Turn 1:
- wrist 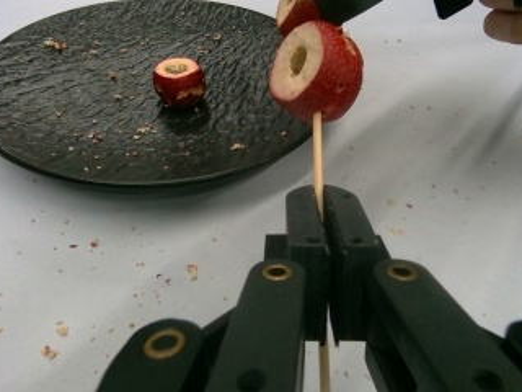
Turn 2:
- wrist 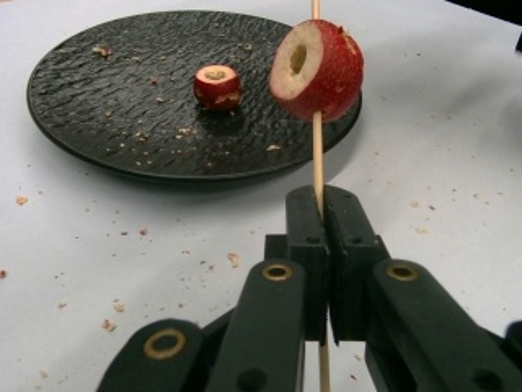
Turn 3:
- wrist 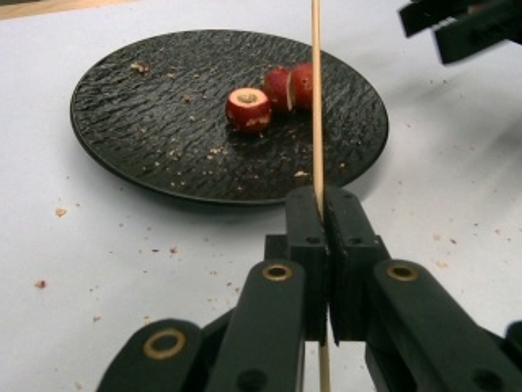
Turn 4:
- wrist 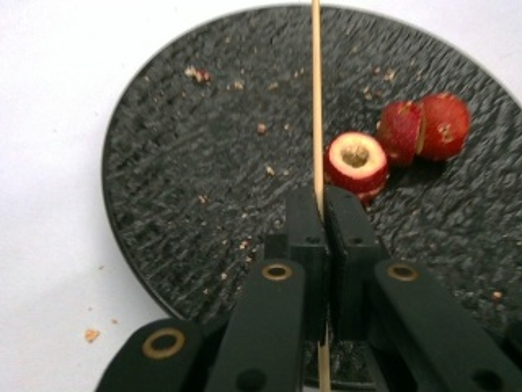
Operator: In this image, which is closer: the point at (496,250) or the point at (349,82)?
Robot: point at (496,250)
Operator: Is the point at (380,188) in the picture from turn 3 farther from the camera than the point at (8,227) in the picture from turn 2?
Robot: yes
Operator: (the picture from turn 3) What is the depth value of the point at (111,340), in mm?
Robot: 150
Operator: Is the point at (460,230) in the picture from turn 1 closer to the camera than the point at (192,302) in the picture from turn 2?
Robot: no
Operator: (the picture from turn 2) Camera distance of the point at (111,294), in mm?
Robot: 153
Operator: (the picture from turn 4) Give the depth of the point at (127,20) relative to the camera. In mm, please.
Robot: 233
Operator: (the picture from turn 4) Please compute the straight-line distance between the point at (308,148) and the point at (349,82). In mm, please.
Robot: 53
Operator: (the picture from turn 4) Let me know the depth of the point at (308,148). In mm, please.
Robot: 175
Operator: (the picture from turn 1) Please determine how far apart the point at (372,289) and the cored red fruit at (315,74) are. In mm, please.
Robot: 60
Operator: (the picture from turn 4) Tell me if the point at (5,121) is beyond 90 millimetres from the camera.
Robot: yes
